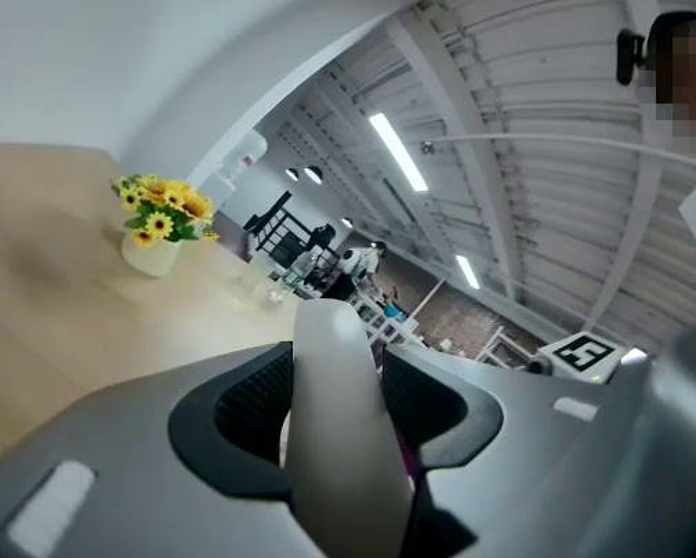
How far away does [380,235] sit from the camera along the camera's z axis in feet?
17.865

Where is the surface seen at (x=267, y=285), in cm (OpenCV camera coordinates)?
(-29.2, 2.7, 72.9)

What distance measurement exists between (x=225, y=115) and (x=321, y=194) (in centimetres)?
451.7

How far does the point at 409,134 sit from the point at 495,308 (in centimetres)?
402.4

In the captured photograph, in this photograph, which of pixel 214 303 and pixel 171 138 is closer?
pixel 214 303

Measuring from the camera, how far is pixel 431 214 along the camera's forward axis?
13.428 feet

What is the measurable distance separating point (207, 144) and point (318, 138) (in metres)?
4.211

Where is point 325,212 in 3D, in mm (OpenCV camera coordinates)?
(-574, -1705, 5092)

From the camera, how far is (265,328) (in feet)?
1.641

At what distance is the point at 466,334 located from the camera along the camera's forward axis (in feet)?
14.215

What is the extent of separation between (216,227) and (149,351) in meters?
3.650

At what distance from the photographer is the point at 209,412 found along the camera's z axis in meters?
0.052

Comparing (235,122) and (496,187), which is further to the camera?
(496,187)

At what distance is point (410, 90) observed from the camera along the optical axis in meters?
1.766

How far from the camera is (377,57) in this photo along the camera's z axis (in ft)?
5.091

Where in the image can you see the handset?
(336, 452)

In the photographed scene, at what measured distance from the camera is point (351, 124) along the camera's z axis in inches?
109.62

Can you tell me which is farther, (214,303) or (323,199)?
(323,199)
